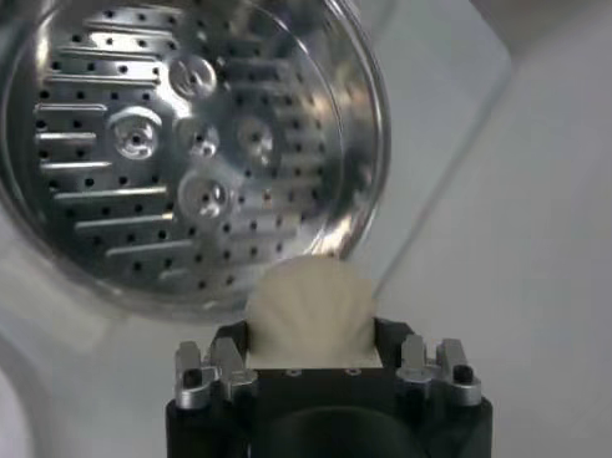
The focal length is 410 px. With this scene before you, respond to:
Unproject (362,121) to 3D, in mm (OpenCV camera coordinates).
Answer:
(50, -97, 374)

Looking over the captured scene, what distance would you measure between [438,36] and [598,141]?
34.2 cm

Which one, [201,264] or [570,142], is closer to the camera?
[201,264]

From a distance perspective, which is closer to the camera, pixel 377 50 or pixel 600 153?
pixel 600 153

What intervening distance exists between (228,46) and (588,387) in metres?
0.424

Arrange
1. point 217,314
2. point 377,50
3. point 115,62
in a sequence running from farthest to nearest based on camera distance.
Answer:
point 377,50
point 115,62
point 217,314

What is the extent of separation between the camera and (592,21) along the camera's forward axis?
2.009 ft

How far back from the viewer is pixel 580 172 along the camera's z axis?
1.428 ft

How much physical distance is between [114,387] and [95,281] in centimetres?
23.1

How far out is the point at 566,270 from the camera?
0.393 metres

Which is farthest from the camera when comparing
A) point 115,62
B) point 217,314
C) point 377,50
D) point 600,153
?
point 377,50

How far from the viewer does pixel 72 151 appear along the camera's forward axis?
31.4cm

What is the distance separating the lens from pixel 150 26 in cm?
35.1

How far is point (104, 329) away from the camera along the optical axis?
26.4 centimetres

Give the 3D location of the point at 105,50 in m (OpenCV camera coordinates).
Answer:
(-0.165, -0.146, 0.332)

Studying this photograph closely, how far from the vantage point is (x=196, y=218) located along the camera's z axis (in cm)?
34.8

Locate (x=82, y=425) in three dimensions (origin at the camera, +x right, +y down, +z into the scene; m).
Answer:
(-0.234, 0.205, 0.416)

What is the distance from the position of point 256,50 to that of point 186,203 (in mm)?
158

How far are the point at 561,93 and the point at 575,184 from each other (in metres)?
0.190

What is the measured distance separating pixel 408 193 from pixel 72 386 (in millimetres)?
500

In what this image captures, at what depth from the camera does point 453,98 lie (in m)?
0.685

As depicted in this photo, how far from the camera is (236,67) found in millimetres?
374

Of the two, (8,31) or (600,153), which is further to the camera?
(600,153)
